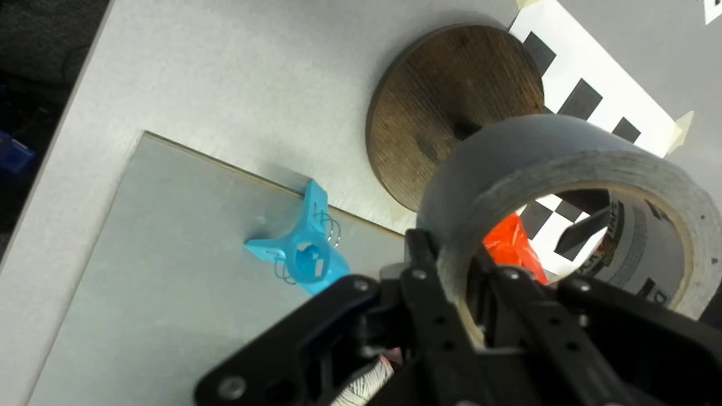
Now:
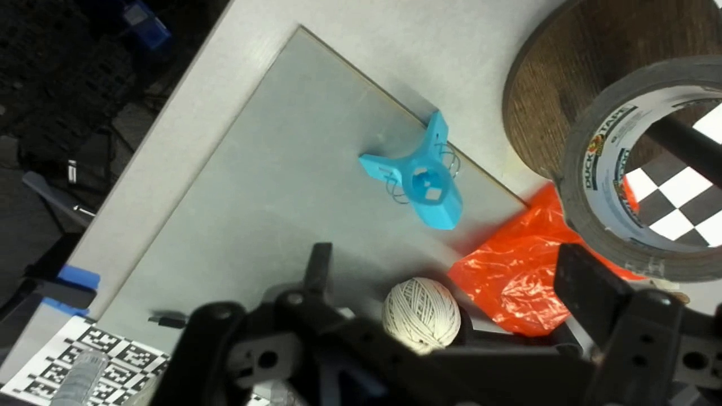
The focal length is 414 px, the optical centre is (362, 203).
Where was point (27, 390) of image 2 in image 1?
out of view
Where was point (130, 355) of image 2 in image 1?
out of view
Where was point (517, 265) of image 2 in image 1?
hidden
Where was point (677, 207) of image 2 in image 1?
[553, 210]
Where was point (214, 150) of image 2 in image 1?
[80, 279]
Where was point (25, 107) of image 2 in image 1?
out of view
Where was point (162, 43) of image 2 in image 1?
[26, 164]
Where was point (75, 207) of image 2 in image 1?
out of view
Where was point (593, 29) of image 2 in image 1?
[425, 79]
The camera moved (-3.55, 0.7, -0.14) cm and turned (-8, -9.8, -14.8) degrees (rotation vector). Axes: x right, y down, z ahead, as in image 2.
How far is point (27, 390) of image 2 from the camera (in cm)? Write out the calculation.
In image 1: out of view, so can't triangulate
Depth ≈ 54.8 cm
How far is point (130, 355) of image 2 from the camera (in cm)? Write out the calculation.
In image 1: out of view, so can't triangulate
Depth ≈ 52.0 cm
